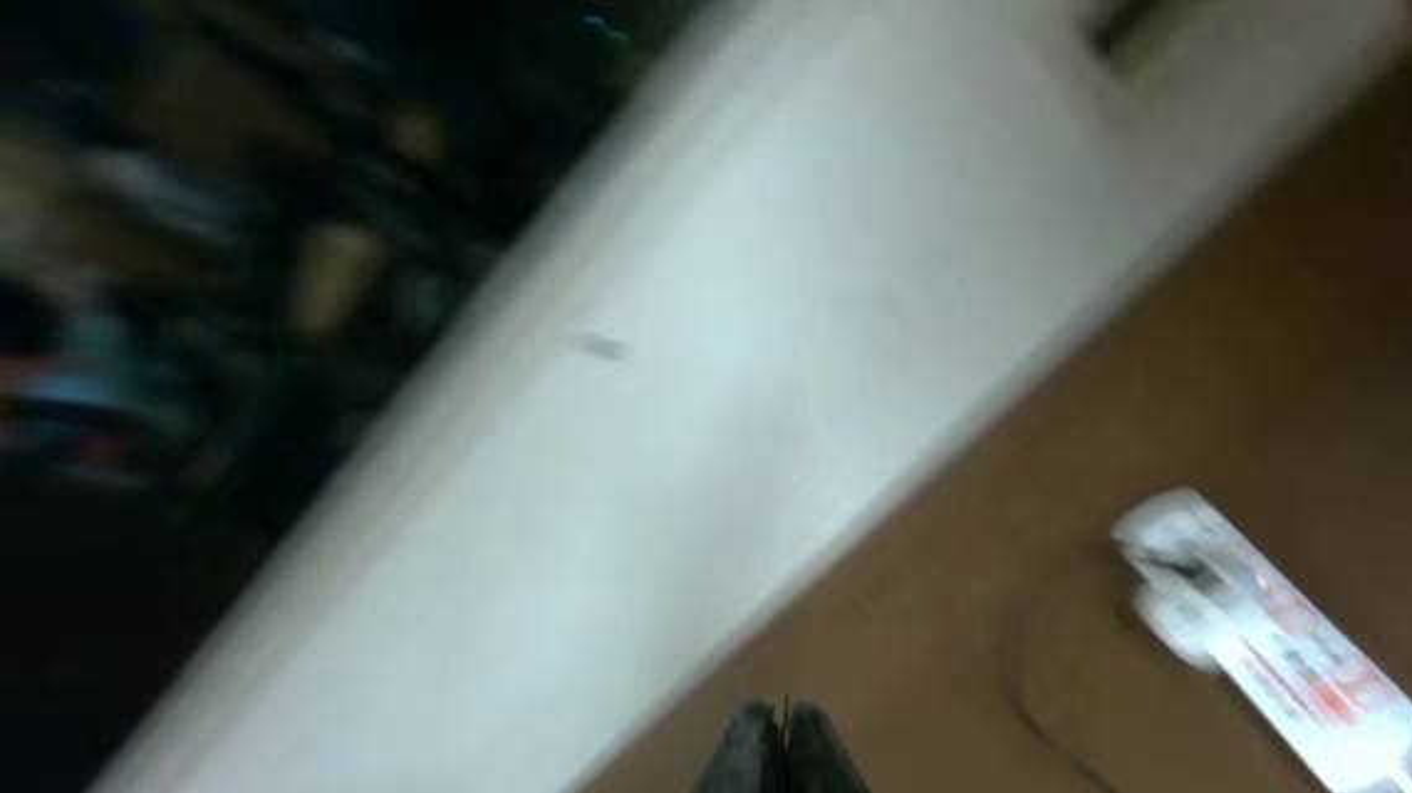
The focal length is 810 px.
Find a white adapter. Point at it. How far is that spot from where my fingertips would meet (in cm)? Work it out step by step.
Where the fingertips would meet: at (783, 738), depth: about 9.5 cm
White adapter: at (1224, 608), depth: about 50.2 cm
Ahead = object depth - fingertip depth = 50.2 - 9.5 = 40.7 cm
Right of the fingertips: about 27.6 cm
Down from the fingertips: about 6.9 cm
Distance = sqrt(ahead^2 + right^2 + down^2) = sqrt(40.7^2 + 27.6^2 + 6.9^2) = 49.7 cm
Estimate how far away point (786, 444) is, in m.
0.684
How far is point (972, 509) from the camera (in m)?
0.694
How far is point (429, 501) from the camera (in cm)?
58.9
